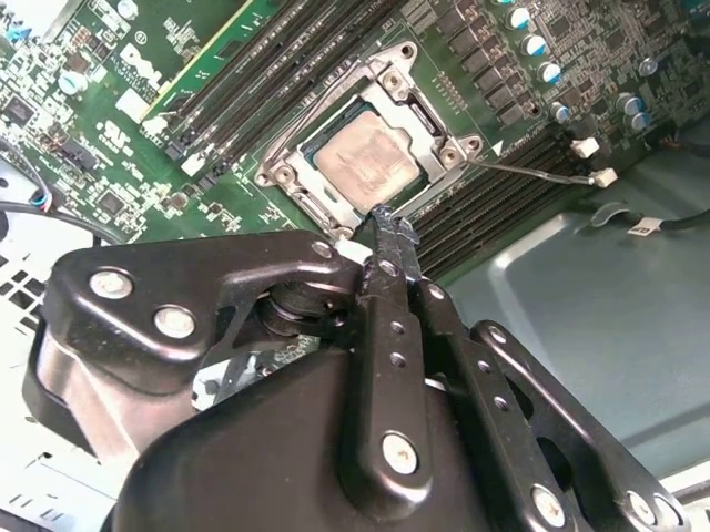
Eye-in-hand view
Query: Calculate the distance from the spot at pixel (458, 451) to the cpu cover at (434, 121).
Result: 17.2 centimetres
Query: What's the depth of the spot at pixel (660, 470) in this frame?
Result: 12.9 centimetres
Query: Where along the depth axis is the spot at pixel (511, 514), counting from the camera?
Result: 6.3 centimetres
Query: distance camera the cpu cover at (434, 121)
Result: 21.3 centimetres
